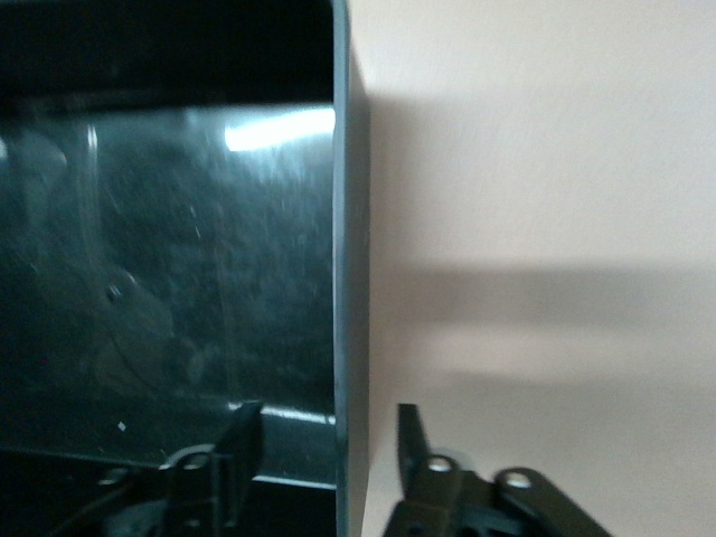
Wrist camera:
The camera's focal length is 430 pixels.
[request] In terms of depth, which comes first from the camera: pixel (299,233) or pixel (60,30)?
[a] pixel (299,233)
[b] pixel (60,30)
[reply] b
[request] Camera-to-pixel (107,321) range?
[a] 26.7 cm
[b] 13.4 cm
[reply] a
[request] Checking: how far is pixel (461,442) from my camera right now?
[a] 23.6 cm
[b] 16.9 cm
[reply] a
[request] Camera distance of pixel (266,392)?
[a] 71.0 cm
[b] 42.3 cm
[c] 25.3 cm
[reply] c
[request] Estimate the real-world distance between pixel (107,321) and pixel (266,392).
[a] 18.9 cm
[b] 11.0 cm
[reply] b
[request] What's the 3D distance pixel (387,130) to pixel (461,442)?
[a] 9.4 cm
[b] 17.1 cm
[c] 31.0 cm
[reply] b
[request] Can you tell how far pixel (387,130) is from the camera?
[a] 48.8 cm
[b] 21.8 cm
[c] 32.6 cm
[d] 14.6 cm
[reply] b
